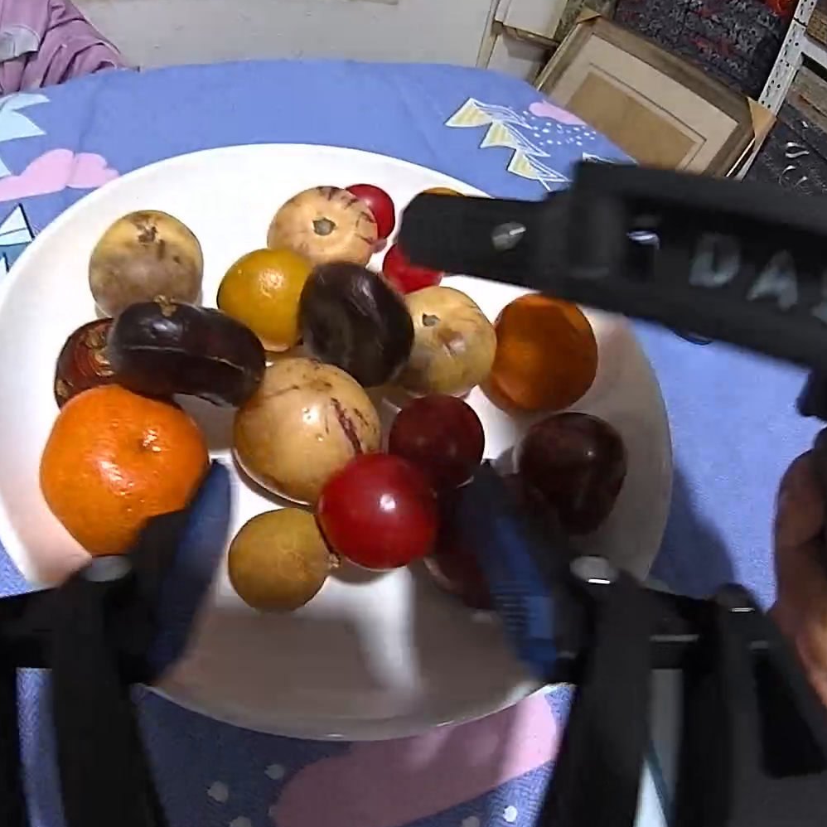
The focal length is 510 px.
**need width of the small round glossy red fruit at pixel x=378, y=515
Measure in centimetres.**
3.0 centimetres

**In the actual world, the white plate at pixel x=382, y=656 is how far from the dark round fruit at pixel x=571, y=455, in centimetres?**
8.1 centimetres

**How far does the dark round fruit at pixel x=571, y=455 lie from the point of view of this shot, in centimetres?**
14.1 centimetres

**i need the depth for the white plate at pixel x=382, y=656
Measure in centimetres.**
12.2 centimetres

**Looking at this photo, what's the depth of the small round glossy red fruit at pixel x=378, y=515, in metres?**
0.117 metres

